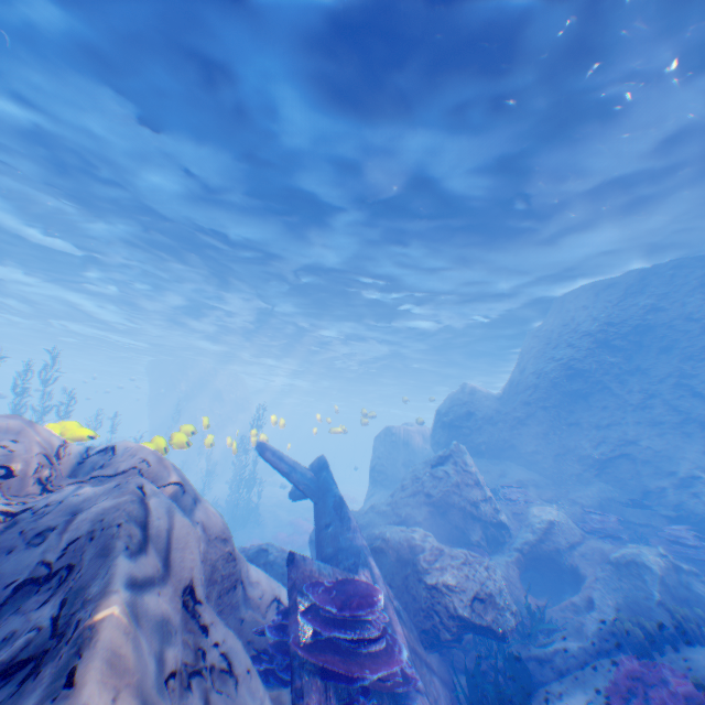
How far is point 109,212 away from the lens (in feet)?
46.5

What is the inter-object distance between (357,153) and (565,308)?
11.6 meters

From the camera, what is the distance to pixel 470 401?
17141mm

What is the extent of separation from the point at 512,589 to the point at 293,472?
6916 millimetres

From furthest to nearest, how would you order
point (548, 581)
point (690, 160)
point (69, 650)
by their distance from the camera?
point (548, 581)
point (690, 160)
point (69, 650)

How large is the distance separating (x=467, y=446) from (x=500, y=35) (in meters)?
14.8

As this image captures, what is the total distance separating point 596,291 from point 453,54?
11.9 m

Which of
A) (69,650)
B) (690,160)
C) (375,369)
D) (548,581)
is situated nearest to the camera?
(69,650)

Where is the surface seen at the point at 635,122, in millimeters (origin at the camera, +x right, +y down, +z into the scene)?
(6870, -5584, 8570)

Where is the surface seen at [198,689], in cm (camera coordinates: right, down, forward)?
(-142, 312, 327)

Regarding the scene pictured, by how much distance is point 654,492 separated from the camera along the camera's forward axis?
1238 centimetres

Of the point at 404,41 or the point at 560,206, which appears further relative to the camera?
the point at 560,206

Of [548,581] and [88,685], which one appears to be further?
[548,581]

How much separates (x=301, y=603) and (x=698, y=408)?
15.3 meters

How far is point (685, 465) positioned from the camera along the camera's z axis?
481 inches

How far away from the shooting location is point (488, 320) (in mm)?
20719

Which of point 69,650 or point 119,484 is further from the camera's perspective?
point 119,484

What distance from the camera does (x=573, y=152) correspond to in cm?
952

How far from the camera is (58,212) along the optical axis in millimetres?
14531

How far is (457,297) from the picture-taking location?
725 inches

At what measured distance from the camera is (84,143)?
35.8ft

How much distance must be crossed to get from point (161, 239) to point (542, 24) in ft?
49.9

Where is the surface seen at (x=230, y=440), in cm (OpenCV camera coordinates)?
(-520, 374, 1505)
